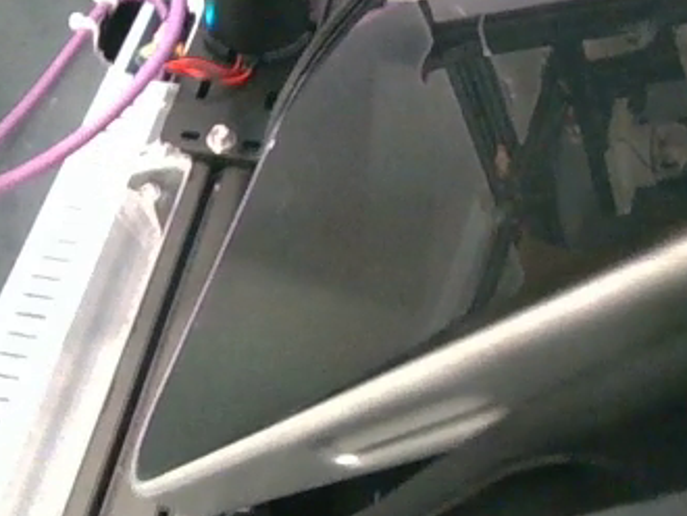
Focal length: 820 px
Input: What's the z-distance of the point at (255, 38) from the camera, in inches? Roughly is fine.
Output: 18 inches.
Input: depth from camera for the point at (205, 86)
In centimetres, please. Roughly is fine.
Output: 48 centimetres.
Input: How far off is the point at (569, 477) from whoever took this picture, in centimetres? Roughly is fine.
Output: 6 centimetres.
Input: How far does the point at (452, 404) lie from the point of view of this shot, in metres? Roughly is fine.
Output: 0.07 metres.
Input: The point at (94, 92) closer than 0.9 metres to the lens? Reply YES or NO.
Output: YES.
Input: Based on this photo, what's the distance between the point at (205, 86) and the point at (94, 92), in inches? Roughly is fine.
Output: 3 inches.
